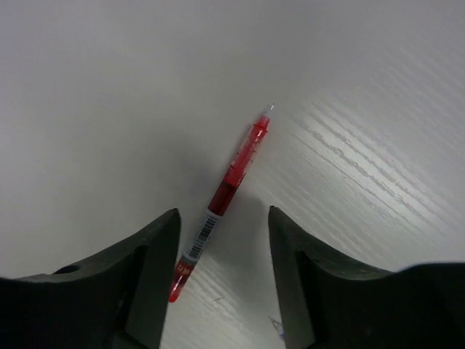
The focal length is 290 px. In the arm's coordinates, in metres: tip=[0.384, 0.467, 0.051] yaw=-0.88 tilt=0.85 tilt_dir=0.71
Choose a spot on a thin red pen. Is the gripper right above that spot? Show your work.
Thin red pen: pixel (231, 169)
Spot straight below the gripper: (225, 211)
Error right in the image ≈ 0.003 m
Error up in the image ≈ 0.023 m
Image right, in the arm's axes = (cos(yaw), sin(yaw)) = (cos(-0.88), sin(-0.88)) = (0.637, -0.771)
Image up, in the arm's axes = (-sin(yaw), cos(yaw)) = (0.771, 0.637)
Move = error right × image right + error up × image up = 0.003 × (0.637, -0.771) + 0.023 × (0.771, 0.637) = (0.020, 0.012) m
Goal = tip + move = (0.384, 0.467) + (0.020, 0.012) = (0.404, 0.479) m
Length of the move = √(0.020² + 0.012²) = 0.023 m
Lined up (within 0.02 m)? 0.023 ≥ 0.02, so no
